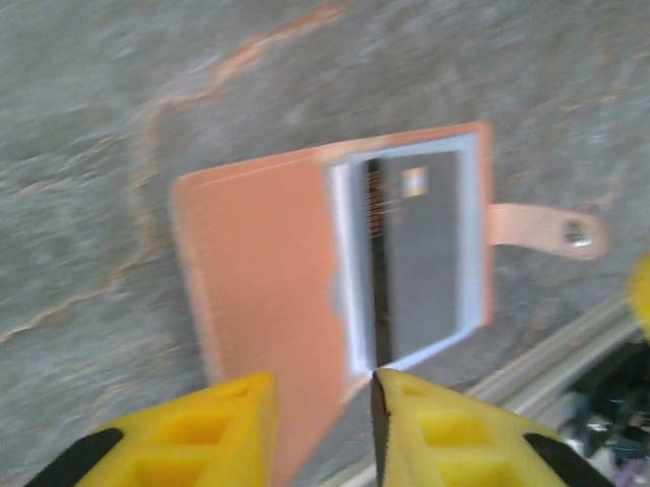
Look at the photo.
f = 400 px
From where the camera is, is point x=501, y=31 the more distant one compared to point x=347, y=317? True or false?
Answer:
true
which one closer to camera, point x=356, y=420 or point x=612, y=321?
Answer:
point x=356, y=420
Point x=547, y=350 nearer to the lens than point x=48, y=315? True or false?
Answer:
false
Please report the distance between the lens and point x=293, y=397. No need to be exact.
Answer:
roughly 15 cm
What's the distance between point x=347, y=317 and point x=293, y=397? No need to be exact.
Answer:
roughly 4 cm
